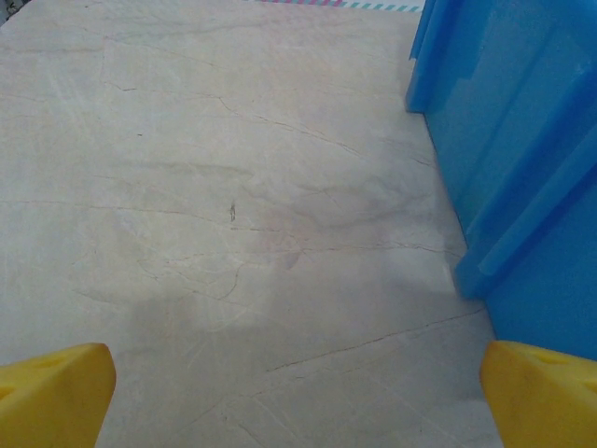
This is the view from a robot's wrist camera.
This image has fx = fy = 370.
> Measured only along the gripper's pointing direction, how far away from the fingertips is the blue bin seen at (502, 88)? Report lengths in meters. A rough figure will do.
0.09 m
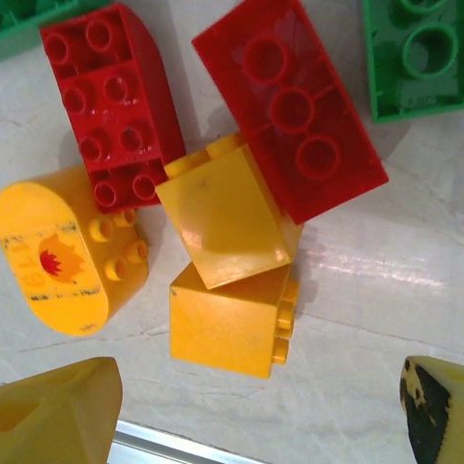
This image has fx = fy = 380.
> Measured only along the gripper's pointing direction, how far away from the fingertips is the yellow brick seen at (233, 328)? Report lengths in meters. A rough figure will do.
0.04 m
